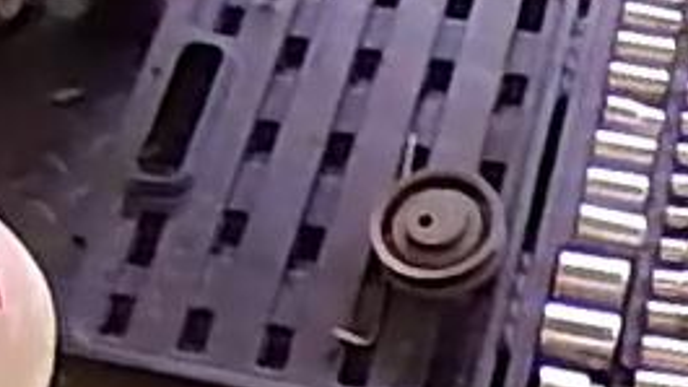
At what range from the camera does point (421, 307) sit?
0.970 m

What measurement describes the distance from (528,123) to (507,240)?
113 millimetres

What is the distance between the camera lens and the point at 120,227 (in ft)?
3.316

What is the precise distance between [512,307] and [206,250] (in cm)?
19.4

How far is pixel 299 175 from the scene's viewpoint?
3.470 ft

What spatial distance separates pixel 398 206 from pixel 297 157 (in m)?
0.112

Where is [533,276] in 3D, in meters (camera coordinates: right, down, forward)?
(0.113, 0.050, 0.959)

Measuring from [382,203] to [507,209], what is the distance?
0.077 m

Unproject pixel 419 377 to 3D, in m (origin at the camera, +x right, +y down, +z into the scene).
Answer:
(0.045, 0.110, 0.956)

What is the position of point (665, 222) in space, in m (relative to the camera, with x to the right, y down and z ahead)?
(0.197, 0.017, 0.979)

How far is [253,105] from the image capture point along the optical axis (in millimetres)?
1091

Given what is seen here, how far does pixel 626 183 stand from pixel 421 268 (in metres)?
0.140

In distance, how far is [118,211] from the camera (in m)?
1.017

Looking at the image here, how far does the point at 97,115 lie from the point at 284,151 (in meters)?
0.141

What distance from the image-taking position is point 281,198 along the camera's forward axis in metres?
1.052

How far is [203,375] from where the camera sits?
3.127 ft

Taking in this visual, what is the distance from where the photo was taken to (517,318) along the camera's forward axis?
0.950 metres

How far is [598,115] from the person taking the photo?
103.3 cm
